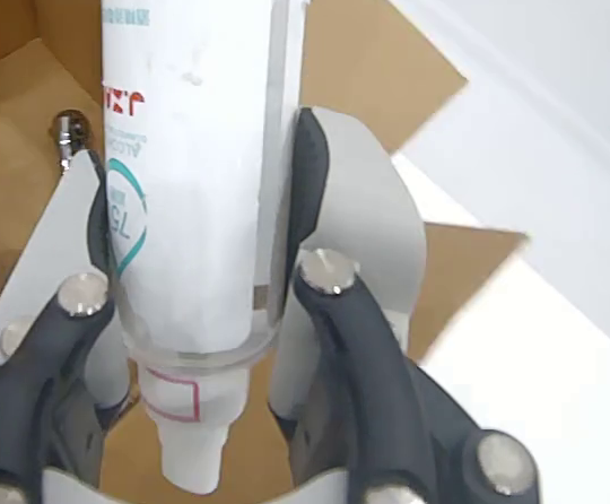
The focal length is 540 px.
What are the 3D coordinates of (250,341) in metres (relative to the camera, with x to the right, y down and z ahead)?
(-0.011, 0.018, 0.115)

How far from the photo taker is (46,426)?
0.239 feet

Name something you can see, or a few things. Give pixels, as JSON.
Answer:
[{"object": "white-labelled clear bottle", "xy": [191, 44]}]

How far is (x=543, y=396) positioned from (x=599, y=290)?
1023 millimetres

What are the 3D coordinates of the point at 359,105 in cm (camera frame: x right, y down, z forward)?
(3.4, -8.5, 33.0)

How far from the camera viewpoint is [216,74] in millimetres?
86

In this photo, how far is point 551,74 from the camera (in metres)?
1.585

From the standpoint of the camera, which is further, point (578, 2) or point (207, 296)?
point (578, 2)

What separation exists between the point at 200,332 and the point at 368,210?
4.0cm

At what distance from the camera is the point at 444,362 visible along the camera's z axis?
509 millimetres

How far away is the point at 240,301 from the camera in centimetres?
10.9

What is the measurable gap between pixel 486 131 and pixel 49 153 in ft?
4.087

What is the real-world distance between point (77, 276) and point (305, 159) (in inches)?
1.82

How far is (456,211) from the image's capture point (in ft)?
1.805

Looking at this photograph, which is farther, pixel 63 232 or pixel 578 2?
pixel 578 2

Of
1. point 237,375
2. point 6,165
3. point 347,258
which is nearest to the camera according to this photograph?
point 347,258

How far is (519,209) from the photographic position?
141.4cm

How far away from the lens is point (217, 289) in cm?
10.6
